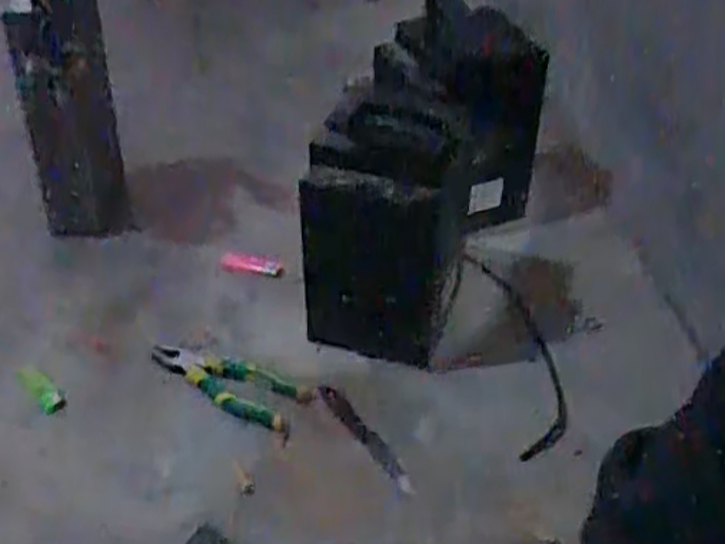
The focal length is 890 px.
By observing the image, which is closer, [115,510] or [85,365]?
[115,510]

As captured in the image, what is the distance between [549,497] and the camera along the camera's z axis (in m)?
0.93

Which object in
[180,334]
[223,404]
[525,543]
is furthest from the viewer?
[180,334]

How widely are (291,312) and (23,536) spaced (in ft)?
1.45

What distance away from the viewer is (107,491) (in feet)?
3.03

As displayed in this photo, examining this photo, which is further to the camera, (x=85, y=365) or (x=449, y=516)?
(x=85, y=365)

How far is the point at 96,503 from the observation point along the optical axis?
925 mm

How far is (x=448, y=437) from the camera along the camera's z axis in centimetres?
97.2

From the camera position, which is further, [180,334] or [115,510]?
[180,334]

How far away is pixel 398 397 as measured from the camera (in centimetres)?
102.1

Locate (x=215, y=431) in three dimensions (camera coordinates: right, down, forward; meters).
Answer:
(-0.165, 0.179, 1.011)

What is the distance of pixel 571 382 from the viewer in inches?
38.24

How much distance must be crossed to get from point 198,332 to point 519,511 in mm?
507

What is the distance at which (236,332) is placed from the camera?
4.036 ft

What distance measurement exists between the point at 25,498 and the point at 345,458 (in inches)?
13.15

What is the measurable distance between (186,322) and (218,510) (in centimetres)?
32.9

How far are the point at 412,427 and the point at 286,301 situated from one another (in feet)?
1.05

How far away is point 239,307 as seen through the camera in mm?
1217

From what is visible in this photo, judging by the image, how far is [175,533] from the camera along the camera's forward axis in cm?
93.4

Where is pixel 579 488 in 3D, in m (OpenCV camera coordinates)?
(0.227, 0.227, 0.928)

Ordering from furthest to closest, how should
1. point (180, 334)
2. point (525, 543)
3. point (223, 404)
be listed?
point (180, 334) > point (223, 404) > point (525, 543)

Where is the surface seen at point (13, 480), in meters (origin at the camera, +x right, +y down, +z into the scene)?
(-0.376, 0.225, 0.980)

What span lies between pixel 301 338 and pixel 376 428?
0.30 meters
